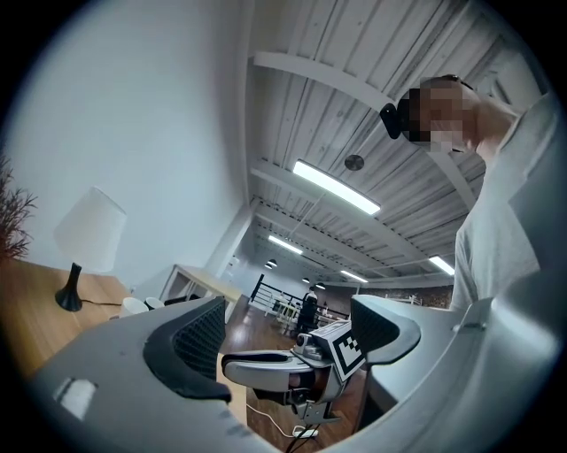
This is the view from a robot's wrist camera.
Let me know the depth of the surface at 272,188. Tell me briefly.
Somewhere near 288 centimetres.
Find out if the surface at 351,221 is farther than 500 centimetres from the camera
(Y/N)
N
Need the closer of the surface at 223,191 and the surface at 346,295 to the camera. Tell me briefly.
The surface at 223,191 is the nearer one.
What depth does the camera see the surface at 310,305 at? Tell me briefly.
Roughly 314 centimetres.
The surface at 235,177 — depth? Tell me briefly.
It's about 216 centimetres away.
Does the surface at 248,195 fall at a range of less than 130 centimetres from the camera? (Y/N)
N
